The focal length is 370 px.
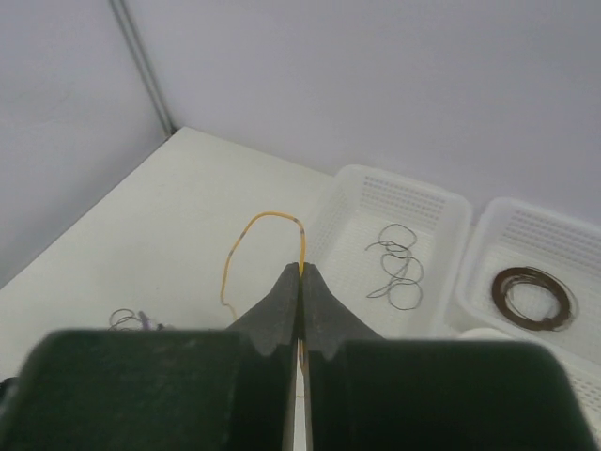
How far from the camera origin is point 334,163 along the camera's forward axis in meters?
0.845

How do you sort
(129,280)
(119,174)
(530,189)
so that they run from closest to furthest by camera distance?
(530,189) < (129,280) < (119,174)

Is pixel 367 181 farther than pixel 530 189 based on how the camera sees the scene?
Yes

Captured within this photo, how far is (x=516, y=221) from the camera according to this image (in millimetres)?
692

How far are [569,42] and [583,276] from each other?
43.4cm

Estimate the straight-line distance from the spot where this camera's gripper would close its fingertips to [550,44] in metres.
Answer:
0.541

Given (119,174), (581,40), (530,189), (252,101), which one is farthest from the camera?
(119,174)

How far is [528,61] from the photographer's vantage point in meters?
0.509

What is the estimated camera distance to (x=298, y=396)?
71mm

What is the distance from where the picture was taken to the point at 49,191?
82.2cm

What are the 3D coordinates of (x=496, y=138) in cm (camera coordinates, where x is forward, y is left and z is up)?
(61.2, -32.8, 15.5)

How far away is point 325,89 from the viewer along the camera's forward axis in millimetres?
710

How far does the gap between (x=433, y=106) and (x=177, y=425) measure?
682 mm

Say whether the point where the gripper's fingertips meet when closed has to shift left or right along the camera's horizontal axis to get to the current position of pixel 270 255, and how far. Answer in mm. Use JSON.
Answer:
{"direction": "left", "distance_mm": 62}

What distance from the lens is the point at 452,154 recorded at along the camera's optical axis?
0.676m

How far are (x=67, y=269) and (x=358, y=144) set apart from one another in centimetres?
66.6

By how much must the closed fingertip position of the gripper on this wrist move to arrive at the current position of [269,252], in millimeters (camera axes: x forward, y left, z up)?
(611, 64, -28)

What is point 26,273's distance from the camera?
2.498 feet

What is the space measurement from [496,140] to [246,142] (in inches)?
22.91

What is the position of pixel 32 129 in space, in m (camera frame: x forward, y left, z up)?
(0.745, 0.553, 0.208)

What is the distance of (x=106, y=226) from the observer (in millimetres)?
828

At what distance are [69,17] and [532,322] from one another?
3.452 ft

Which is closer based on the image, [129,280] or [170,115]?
[129,280]

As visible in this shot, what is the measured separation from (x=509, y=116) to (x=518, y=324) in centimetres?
35.1

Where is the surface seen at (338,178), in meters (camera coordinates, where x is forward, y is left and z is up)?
(0.738, -0.074, 0.105)

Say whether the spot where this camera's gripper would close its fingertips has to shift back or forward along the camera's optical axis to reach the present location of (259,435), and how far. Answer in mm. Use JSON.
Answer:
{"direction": "back", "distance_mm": 102}

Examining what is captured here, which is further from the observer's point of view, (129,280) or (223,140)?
(223,140)
